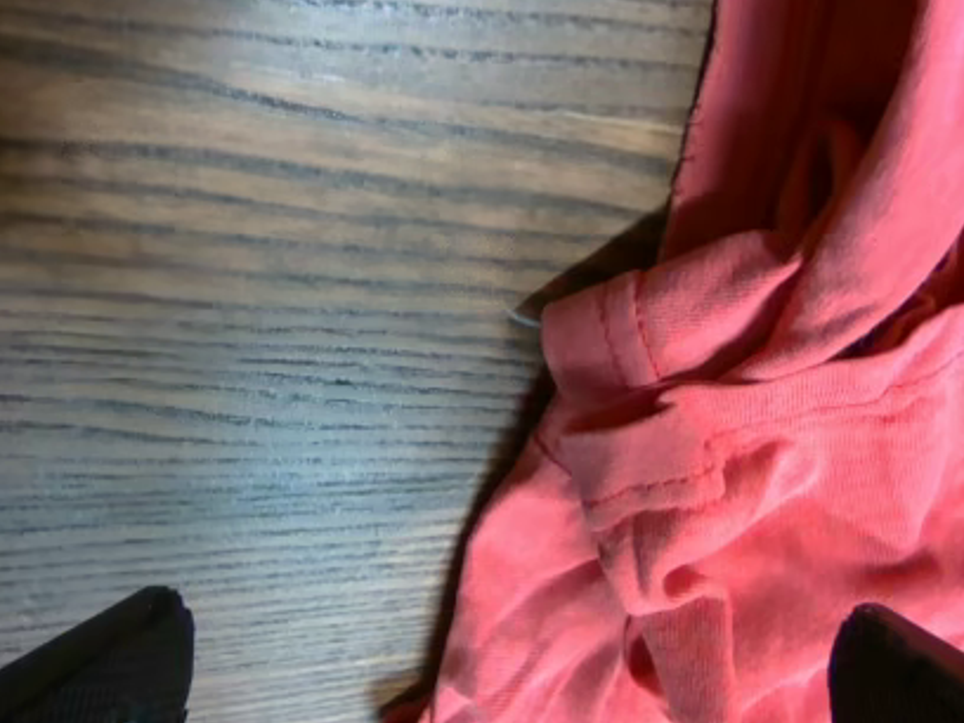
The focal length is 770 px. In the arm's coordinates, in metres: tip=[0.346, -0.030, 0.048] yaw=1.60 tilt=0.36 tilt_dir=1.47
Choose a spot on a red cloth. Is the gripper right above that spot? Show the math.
Red cloth: pixel (875, 414)
Spot straight below the gripper: (403, 397)
Error right in the image ≈ 0.082 m
Error up in the image ≈ -0.001 m
Image right, in the arm's axes = (cos(yaw), sin(yaw)) = (cos(1.60), sin(1.60)) = (-0.029, 1.000)
Image up, in the arm's axes = (-sin(yaw), cos(yaw)) = (-1.000, -0.029)
Move = error right × image right + error up × image up = 0.082 × (-0.029, 1.000) + (-0.001) × (-1.000, -0.029) = (-0.001, 0.082) m
New position = tip + move = (0.346, -0.030) + (-0.001, 0.082) = (0.345, 0.052) m
Length of the move = √((-0.001)² + 0.082²) = 0.082 m
Lined up (within 0.02 m)? 0.082 ≥ 0.02, so no
